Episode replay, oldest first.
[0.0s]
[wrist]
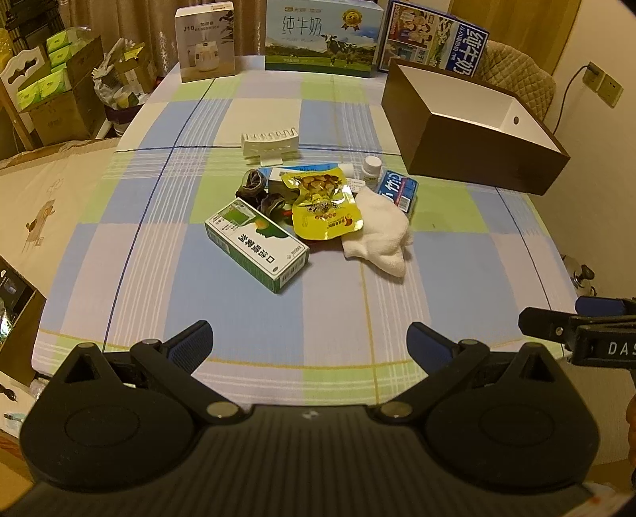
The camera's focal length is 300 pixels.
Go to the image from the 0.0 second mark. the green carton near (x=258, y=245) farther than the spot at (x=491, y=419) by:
26.5 centimeters
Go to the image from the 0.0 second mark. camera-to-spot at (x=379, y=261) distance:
32.5 centimeters
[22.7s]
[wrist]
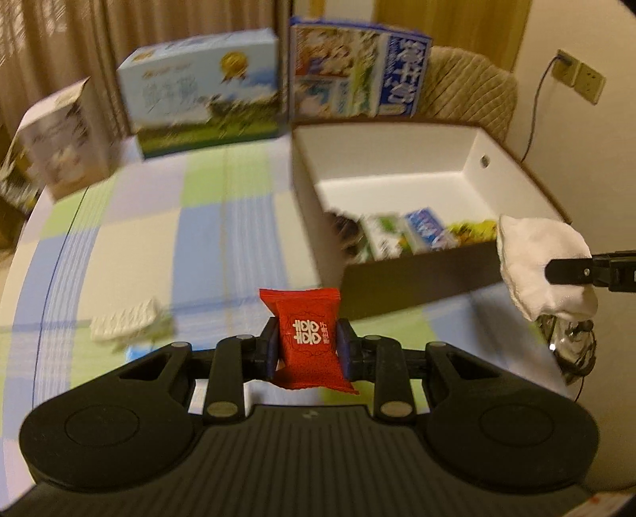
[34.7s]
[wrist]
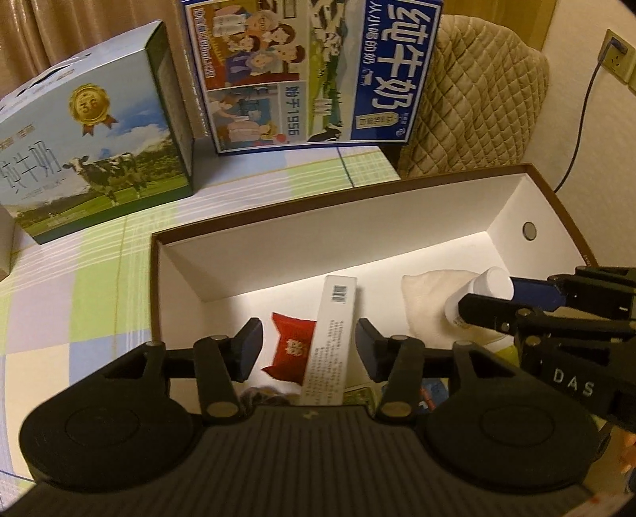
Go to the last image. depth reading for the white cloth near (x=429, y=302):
25.5 centimeters
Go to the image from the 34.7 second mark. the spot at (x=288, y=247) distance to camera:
23.2 centimeters
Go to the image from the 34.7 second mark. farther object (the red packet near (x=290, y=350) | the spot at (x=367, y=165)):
the spot at (x=367, y=165)
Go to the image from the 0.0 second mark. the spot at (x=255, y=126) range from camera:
49.2 centimeters
